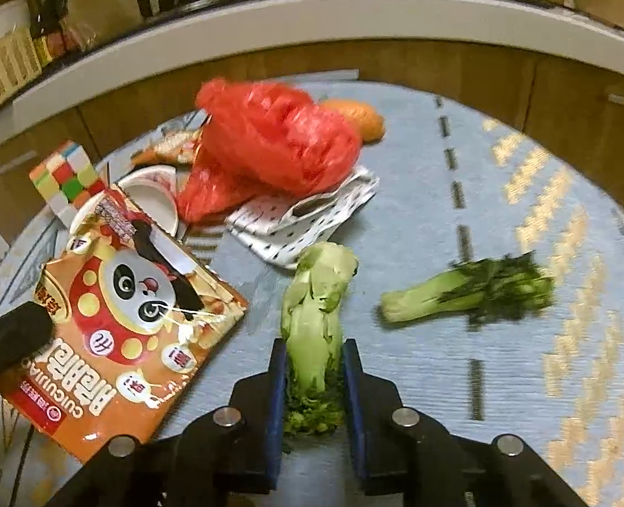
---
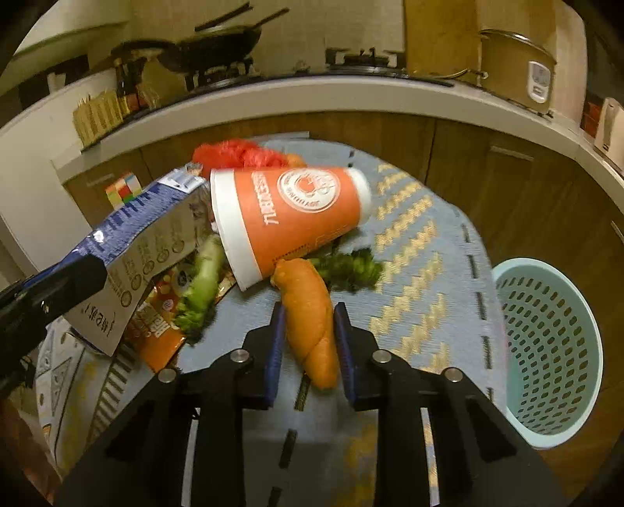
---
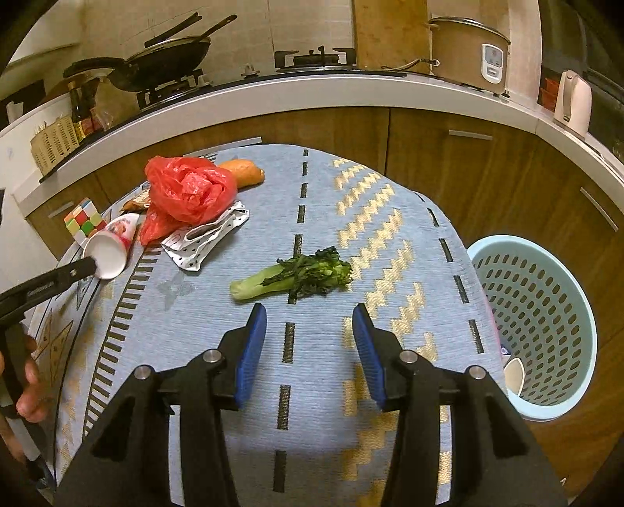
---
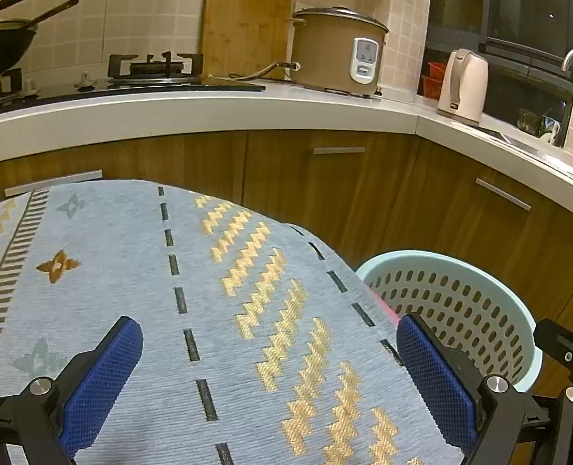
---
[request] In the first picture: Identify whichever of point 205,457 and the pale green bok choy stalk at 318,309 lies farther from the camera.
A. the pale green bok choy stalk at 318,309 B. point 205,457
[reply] A
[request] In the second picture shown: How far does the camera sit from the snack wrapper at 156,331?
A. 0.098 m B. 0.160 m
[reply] B
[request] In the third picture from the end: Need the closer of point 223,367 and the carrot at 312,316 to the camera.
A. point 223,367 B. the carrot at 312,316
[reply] A
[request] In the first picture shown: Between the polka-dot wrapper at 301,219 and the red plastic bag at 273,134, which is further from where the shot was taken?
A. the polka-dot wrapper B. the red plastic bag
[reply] A
